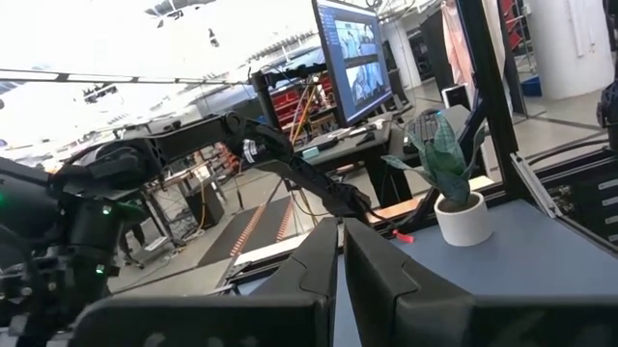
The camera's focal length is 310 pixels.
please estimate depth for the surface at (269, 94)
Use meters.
1.265

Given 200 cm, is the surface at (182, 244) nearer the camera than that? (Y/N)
N

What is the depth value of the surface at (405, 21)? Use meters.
4.618

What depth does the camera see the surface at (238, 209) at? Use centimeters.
445.2

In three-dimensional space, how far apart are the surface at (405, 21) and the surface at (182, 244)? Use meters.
4.435

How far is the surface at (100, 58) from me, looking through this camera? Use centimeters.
369.0

